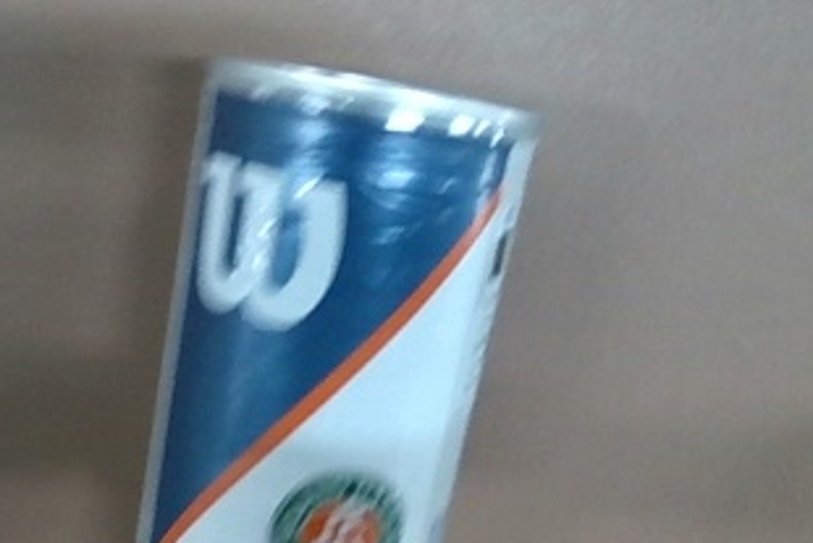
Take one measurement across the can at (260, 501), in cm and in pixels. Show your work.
True span ≈ 6.8 cm
Edges: (149, 485), (442, 529)
Span in the image = √((442 − 149)² + (529 − 485)²) = 296 px
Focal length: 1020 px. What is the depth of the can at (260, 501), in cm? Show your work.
Distance = focal length × true span ÷ span in the image = 1020 × 6.8 ÷ 296 = 23.4 cm
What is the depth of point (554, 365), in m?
0.286
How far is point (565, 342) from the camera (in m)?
0.284
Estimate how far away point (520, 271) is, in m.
0.279
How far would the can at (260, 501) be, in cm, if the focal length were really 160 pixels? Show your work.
Distance = focal length × true span ÷ span in the image = 160 × 6.8 ÷ 296 = 3.7 cm
